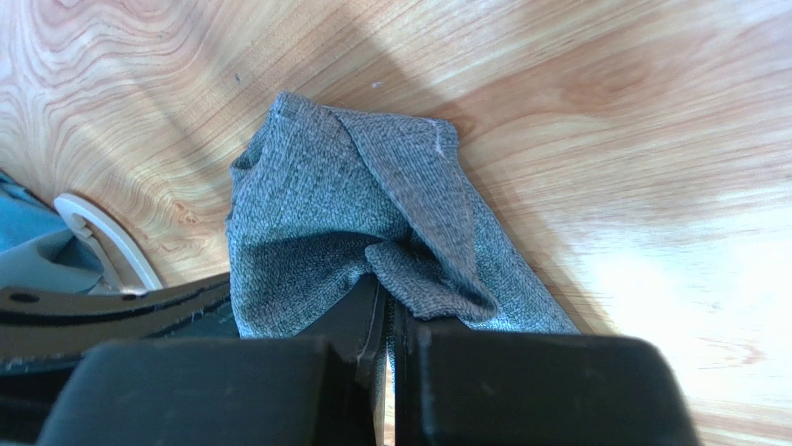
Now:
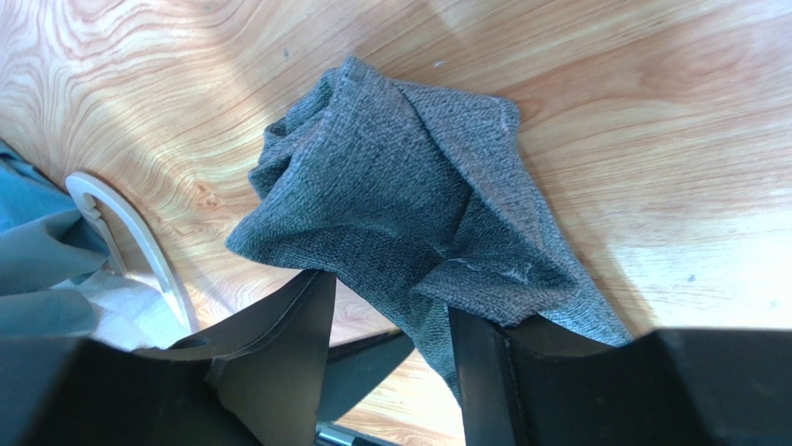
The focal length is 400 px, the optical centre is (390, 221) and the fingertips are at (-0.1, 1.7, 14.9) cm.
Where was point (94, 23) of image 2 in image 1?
[61, 53]
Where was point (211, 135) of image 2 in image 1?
[181, 156]
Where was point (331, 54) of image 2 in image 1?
[278, 77]
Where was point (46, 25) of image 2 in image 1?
[18, 56]
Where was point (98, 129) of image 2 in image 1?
[78, 152]
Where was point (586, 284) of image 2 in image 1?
[539, 292]
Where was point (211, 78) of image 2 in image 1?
[174, 102]
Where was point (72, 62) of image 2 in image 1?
[46, 90]
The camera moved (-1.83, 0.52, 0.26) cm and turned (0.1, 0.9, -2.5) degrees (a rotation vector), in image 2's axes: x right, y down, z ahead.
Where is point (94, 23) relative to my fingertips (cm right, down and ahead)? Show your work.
Same point in image 1: (61, 53)
Lens distortion: small
With the camera's turn undone = (61, 53) rotated by (-0.1, -0.9, 2.5) degrees = (58, 37)
Shift in x = 58 − 94 = -36 px
Pixels from centre = 58 − 390 = -332 px
Depth = (focal length × move right − pixels from centre × move ahead) ÷ shift = (400 × (-1.83) − (-332) × 0.26) ÷ (-36) = (-732 − (-86.32)) ÷ (-36) = -645.68 ÷ (-36) = 17.9 cm
Right of the camera ≈ -13.4 cm
Down from the camera ≈ -9.0 cm
Offset = (right, down, depth) − fingertips = (-13.4, -9.0, 17.9) − (-0.1, 1.7, 14.9) = (-13.3, -10.7, 3.0) cm
Between the fingers? no
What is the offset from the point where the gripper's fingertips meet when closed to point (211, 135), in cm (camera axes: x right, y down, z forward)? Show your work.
Same point in image 1: (181, 156)
Lens distortion: small
With the camera's turn undone = (181, 156) rotated by (-0.1, -0.9, 2.5) degrees = (176, 147)
Shift in x = 176 − 211 = -35 px
Pixels from centre = 176 − 390 = -214 px
Depth = (focal length × move right − pixels from centre × move ahead) ÷ shift = (400 × (-1.83) − (-214) × 0.26) ÷ (-35) = (-732 − (-55.64)) ÷ (-35) = -676.36 ÷ (-35) = 19.3 cm
Right of the camera = (x − centre x) × depth ÷ focal length = (211 − 390) × 19.3 ÷ 400 = -8.6 cm
Down from the camera = (y − centre y) × depth ÷ focal length = (135 − 221) × 19.3 ÷ 400 = -4.1 cm
Offset = (right, down, depth) − fingertips = (-8.6, -4.1, 19.3) − (-0.1, 1.7, 14.9) = (-8.5, -5.8, 4.4) cm
Between the fingers? no
